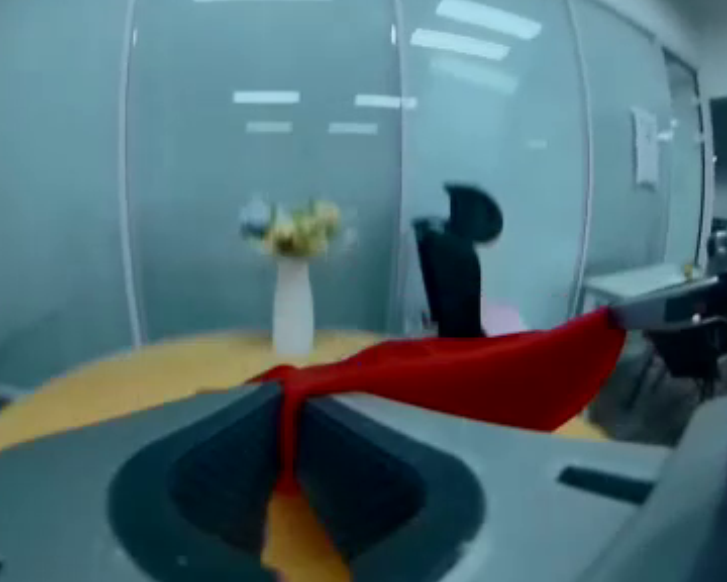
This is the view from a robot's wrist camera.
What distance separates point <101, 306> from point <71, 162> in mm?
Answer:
About 615mm
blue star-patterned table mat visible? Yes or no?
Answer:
No
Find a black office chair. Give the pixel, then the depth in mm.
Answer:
<459, 283>, 819mm
